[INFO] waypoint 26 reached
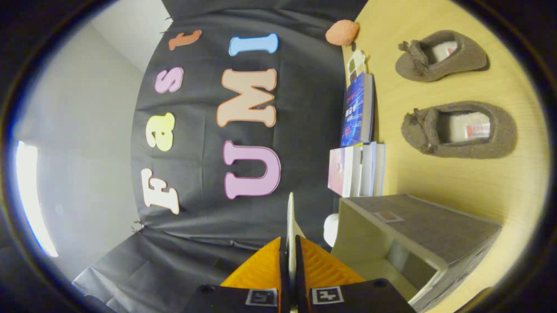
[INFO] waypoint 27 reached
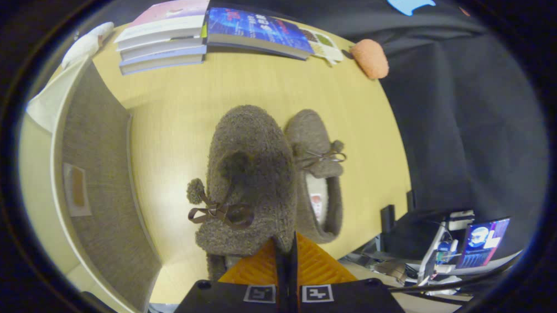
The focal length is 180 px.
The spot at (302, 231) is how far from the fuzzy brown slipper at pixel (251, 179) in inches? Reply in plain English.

Straight line: 6.5 inches.

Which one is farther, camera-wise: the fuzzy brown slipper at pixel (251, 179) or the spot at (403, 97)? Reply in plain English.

The spot at (403, 97) is more distant.

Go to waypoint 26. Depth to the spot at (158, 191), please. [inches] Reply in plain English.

Around 36.0 inches.

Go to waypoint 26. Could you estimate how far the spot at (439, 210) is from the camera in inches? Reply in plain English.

Its depth is about 7.3 inches.

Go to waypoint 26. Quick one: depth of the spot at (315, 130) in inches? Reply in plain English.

Its depth is about 34.6 inches.

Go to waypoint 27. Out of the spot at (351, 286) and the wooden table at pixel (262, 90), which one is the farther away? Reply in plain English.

The more distant is the wooden table at pixel (262, 90).

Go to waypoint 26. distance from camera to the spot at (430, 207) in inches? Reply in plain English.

It's roughly 8.1 inches from the lens.

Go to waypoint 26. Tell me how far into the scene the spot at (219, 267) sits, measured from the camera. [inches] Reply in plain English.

It's about 28.5 inches away.

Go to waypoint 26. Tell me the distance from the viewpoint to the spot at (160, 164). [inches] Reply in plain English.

35.6 inches or so.

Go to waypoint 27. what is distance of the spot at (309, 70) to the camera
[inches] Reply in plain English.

Somewhere near 16.1 inches.

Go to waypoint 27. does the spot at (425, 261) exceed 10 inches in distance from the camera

Yes

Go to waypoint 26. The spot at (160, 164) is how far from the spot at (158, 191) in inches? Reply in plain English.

I get 7.6 inches.

